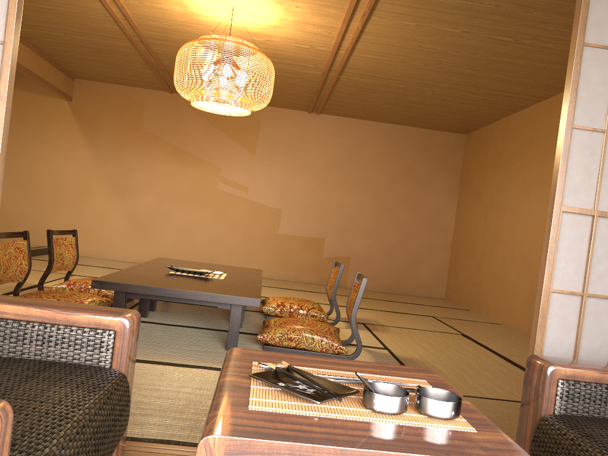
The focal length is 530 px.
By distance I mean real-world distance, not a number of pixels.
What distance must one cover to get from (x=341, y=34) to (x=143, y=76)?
133 inches

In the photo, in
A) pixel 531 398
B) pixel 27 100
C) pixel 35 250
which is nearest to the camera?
pixel 531 398

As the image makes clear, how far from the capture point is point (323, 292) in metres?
6.92

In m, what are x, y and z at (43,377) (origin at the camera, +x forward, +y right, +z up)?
(1.18, -0.58, -0.31)

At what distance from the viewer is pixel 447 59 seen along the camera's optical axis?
15.7 feet

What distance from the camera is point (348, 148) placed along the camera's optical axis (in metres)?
7.77

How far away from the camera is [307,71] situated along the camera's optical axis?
18.8ft

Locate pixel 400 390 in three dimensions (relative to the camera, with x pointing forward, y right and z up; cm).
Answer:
(100, 18, -29)

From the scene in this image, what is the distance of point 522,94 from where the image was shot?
18.3ft

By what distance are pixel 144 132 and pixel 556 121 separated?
5337 mm

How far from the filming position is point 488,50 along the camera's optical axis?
447 centimetres

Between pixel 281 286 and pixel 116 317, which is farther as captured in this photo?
pixel 281 286

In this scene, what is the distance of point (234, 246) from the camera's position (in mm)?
7690

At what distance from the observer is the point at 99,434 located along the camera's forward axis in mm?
1069

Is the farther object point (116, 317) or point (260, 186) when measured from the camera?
point (260, 186)

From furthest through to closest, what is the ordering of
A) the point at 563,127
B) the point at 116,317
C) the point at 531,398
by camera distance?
the point at 563,127, the point at 531,398, the point at 116,317

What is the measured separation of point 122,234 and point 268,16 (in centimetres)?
435

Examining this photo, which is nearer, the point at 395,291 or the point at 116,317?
the point at 116,317

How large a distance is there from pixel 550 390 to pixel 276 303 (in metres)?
3.15

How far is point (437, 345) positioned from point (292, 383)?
3475mm

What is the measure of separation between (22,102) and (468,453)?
8151mm

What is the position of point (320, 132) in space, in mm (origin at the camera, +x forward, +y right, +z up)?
(7731, 240, 1563)

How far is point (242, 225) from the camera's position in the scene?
25.2 ft
